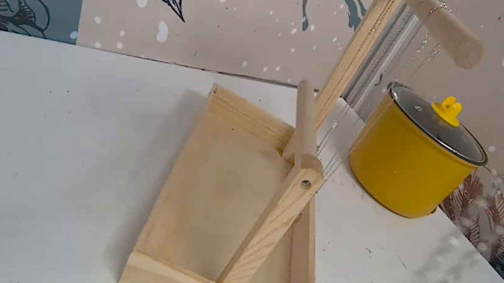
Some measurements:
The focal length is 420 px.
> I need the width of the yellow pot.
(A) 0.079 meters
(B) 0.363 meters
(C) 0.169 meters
(C) 0.169 meters
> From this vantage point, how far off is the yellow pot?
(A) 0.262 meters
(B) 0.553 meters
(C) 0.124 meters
(B) 0.553 meters
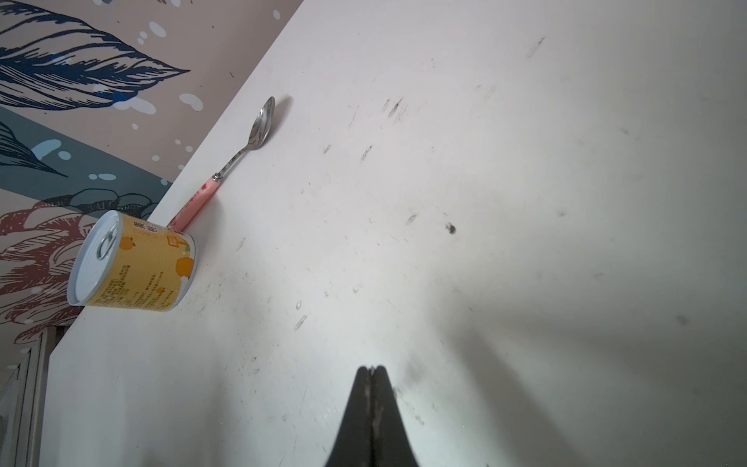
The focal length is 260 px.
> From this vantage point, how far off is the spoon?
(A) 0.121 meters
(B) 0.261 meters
(B) 0.261 meters
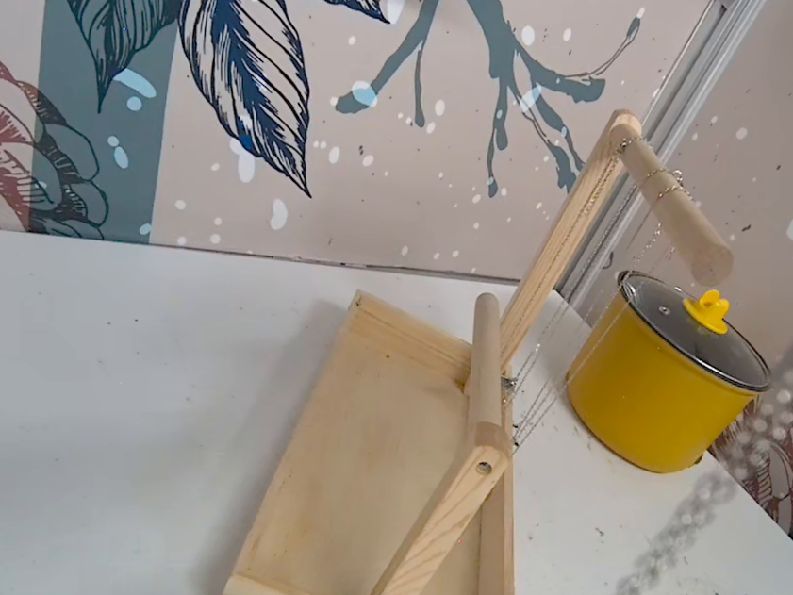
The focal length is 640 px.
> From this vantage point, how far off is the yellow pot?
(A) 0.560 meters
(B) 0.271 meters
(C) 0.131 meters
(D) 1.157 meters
(A) 0.560 meters
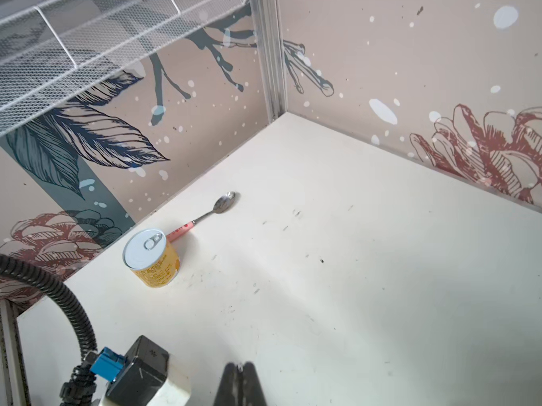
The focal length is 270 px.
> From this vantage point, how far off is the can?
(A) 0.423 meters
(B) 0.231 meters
(A) 0.423 meters
